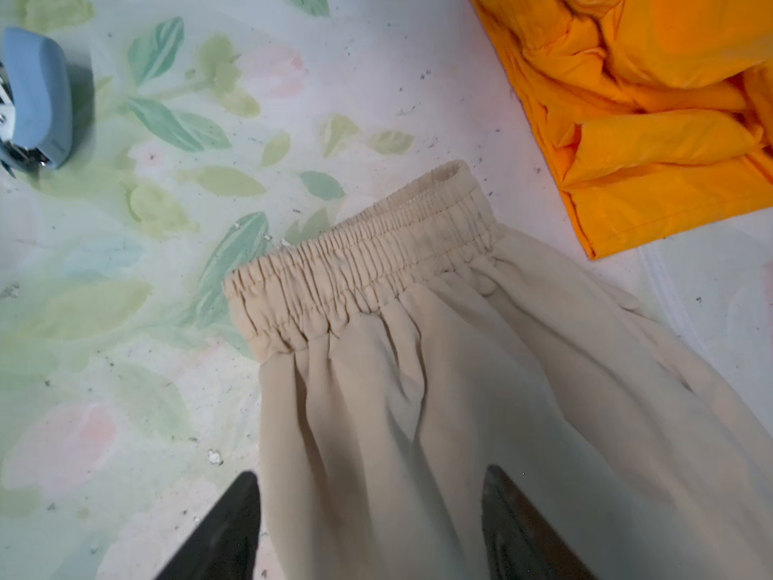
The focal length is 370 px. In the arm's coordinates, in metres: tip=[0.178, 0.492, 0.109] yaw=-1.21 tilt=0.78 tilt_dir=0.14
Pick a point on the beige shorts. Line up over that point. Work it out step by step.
Beige shorts: at (447, 353)
Going straight down, the gripper lands at: (322, 442)
Gap right in the picture ≈ 0.060 m
Gap up in the picture ≈ 0.038 m
Picture right, in the arm's axes = (cos(yaw), sin(yaw)) = (cos(-1.21), sin(-1.21)) = (0.353, -0.936)
Picture up, in the arm's axes = (-sin(yaw), cos(yaw)) = (0.936, 0.353)
Move = gap right × picture right + gap up × picture up = 0.060 × (0.353, -0.936) + 0.038 × (0.936, 0.353) = (0.057, -0.043) m
Target = tip + move = (0.178, 0.492) + (0.057, -0.043) = (0.235, 0.449) m
Distance to move = √(0.057² + (-0.043)²) = 0.071 m
Lined up already (within 0.02 m)? 0.071 ≥ 0.02, so no
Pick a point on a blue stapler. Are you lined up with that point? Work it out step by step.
Blue stapler: at (16, 99)
Going straight down, the gripper lands at: (322, 442)
Gap right in the picture ≈ -0.144 m
Gap up in the picture ≈ 0.141 m
Picture right, in the arm's axes = (cos(yaw), sin(yaw)) = (cos(-1.21), sin(-1.21)) = (0.353, -0.936)
Picture up, in the arm's axes = (-sin(yaw), cos(yaw)) = (0.936, 0.353)
Move = gap right × picture right + gap up × picture up = -0.144 × (0.353, -0.936) + 0.141 × (0.936, 0.353) = (0.081, 0.185) m
Target = tip + move = (0.178, 0.492) + (0.081, 0.185) = (0.259, 0.677) m
Distance to move = √(0.081² + 0.185²) = 0.202 m
Lined up (within 0.02 m)? 0.202 ≥ 0.02, so no
